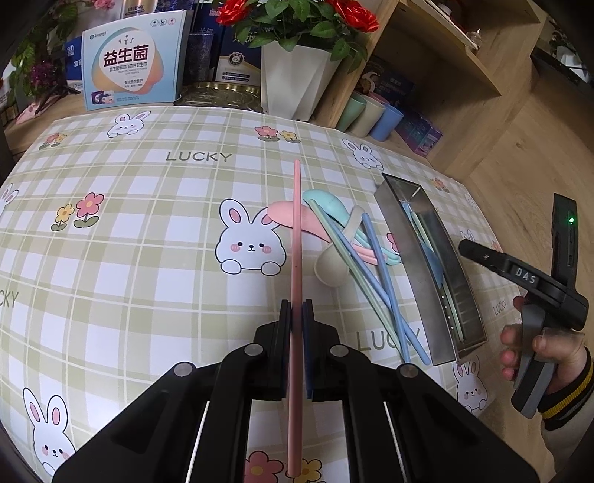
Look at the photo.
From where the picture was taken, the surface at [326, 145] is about 39.5 cm away.
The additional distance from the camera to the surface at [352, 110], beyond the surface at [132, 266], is 26.6 cm.
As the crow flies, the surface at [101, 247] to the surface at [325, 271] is 23.7 cm.
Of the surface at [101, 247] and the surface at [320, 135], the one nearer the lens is the surface at [101, 247].
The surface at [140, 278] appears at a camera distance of 17.1 cm.
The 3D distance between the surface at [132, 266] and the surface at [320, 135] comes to 39.1 cm.
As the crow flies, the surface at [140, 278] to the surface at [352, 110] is 50.5 cm.
